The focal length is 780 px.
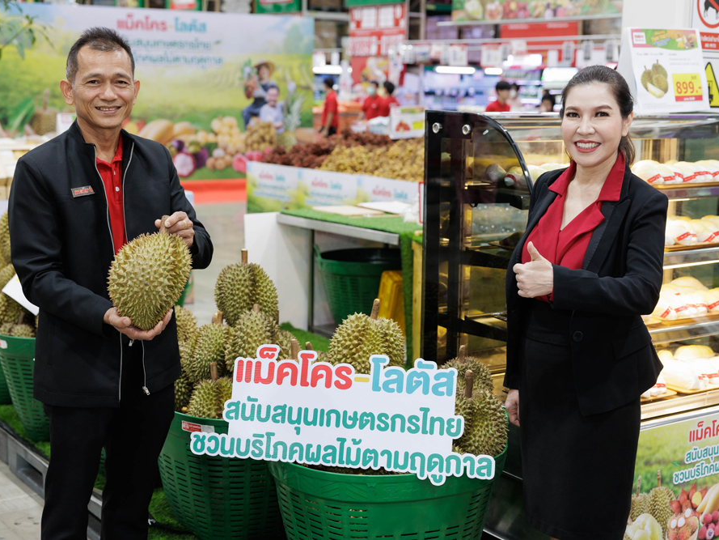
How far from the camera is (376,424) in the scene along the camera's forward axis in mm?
2084

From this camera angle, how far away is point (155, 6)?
18.9 m

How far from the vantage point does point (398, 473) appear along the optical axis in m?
2.08

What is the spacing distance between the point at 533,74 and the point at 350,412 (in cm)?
1268

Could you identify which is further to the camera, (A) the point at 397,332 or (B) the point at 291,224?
(B) the point at 291,224

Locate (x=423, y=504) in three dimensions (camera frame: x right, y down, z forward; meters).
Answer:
(0.17, 0.62, 2.06)

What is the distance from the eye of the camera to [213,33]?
13.9 meters

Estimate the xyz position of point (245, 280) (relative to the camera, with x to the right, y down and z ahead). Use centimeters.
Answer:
(-43, 4, 292)

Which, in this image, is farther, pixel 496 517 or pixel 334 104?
pixel 334 104

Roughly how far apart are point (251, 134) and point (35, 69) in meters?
3.88

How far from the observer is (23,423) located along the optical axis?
354cm

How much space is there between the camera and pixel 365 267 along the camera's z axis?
485 cm

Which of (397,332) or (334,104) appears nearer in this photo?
(397,332)

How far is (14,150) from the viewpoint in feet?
21.0

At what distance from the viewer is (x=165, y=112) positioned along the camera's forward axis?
44.5 feet

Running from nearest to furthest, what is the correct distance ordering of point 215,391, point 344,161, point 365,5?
point 215,391
point 344,161
point 365,5

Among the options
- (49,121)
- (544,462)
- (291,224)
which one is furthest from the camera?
(49,121)

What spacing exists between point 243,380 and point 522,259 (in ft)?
2.74

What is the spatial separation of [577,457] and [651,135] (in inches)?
58.0

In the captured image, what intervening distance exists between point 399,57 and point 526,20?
2.91 meters

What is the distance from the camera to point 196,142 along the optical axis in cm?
1399

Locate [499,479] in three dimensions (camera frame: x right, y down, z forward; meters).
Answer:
(0.47, 0.71, 2.65)

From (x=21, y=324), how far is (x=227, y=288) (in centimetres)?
113
